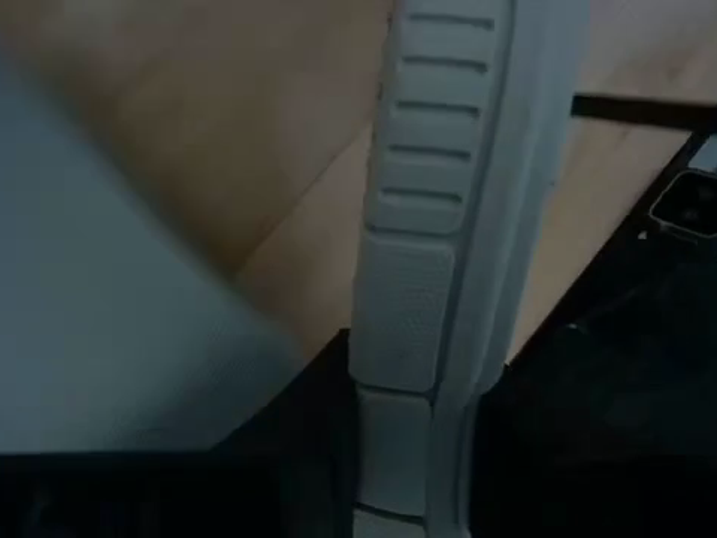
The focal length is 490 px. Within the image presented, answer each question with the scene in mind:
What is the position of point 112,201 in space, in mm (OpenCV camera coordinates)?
(-72, -20, 141)

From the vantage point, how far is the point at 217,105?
16.1 centimetres

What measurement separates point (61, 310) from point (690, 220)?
349mm

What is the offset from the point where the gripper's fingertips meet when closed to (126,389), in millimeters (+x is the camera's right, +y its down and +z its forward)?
(-83, 18, 42)

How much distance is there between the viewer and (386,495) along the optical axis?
86 millimetres

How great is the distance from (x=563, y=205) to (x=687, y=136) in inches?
4.98

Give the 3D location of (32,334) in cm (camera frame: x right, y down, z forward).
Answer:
(-9.5, 1.9, 13.8)

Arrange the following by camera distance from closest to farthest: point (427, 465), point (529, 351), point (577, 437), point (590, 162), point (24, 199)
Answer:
point (577, 437), point (427, 465), point (24, 199), point (590, 162), point (529, 351)

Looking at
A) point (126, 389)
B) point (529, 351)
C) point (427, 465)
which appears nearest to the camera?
point (427, 465)

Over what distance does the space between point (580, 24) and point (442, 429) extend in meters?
0.065

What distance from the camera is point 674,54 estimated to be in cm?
29.9

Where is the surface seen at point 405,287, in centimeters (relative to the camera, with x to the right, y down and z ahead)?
(0.7, 0.3, 7.5)

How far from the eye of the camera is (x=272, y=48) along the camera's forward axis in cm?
16.4

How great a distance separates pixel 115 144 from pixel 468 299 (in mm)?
126

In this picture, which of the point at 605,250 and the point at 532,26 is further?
the point at 605,250

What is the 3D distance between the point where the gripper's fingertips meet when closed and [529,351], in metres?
0.257

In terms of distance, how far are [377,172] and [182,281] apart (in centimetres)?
10.2

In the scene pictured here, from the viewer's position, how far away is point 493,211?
71 millimetres

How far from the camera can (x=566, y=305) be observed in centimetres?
33.4

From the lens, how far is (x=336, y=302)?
0.223 meters

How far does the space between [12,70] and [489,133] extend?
124mm

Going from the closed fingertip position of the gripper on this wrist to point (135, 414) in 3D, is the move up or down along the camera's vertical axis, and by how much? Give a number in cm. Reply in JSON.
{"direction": "down", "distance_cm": 2.7}

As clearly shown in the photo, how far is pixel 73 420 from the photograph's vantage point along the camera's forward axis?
5.79 inches

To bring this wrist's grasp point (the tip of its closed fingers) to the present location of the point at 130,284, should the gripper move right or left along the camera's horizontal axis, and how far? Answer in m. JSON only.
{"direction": "left", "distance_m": 0.079}

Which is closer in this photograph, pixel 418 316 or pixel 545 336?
pixel 418 316

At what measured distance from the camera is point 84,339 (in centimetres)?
14.4

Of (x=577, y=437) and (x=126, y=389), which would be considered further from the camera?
(x=126, y=389)
